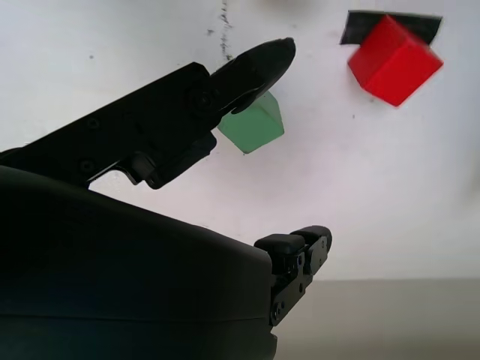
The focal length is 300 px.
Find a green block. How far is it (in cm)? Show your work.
Position in the image: (253, 124)
Edge pixels: (229, 139), (280, 110)
Apparent size = √((280 - 229)² + (139 - 110)²) = 59 px
Real size ≈ 5.8 cm
Depth = focal length · real size / apparent size = 300 · 5.8 / 59 = 29.5 cm
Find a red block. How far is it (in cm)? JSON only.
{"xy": [393, 59], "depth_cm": 23.2}
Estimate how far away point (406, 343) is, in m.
0.696
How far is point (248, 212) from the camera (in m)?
0.476
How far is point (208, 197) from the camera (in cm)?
43.5
